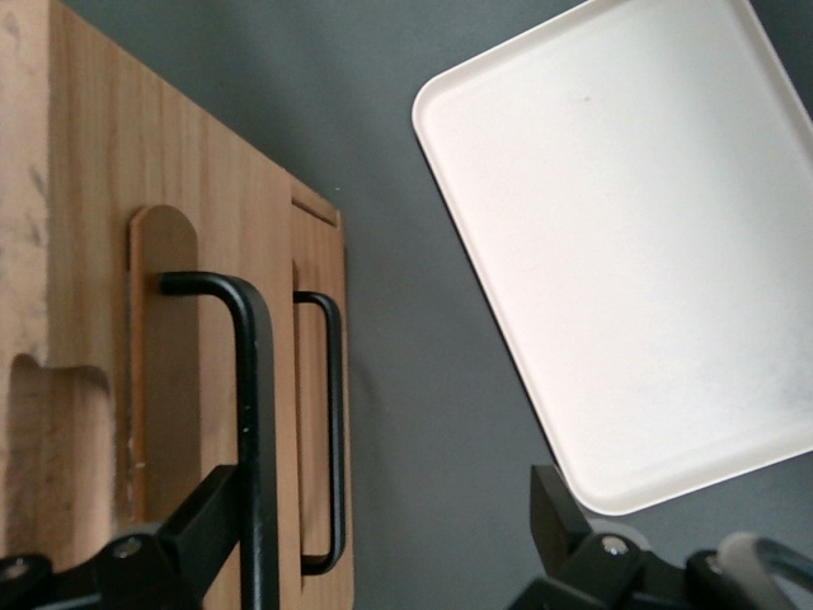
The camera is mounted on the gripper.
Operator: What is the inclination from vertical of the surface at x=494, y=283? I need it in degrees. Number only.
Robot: 90
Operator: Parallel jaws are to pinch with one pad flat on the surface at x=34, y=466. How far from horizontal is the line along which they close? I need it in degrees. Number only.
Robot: 1
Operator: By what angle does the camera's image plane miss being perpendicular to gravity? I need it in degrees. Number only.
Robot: 11
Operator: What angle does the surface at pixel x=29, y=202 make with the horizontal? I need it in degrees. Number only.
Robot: 6
